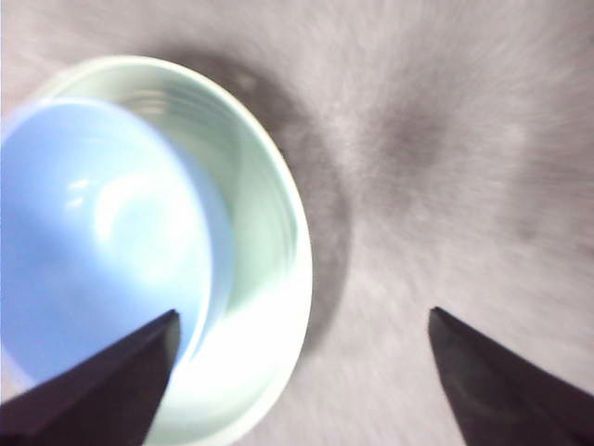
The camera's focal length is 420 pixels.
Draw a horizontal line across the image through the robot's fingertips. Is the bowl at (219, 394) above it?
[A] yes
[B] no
[B] no
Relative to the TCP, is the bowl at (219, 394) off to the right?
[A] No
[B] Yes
[A] No
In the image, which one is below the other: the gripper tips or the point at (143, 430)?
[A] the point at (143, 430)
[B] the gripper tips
[A] the point at (143, 430)
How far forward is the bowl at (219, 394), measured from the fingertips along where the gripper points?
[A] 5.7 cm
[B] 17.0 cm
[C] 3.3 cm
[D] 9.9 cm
[A] 5.7 cm
